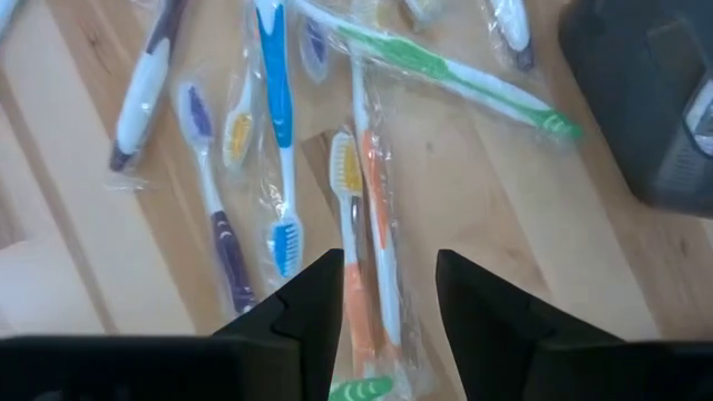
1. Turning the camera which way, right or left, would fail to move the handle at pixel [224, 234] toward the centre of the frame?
Right.
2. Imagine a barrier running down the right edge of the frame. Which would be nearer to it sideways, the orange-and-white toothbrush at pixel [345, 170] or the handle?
The orange-and-white toothbrush.
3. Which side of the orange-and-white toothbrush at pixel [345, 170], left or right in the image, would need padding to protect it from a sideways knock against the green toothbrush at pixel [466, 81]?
Right.
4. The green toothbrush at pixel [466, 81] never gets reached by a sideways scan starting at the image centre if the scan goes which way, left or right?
Left.
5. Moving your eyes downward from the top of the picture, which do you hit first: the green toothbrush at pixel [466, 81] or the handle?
The green toothbrush.
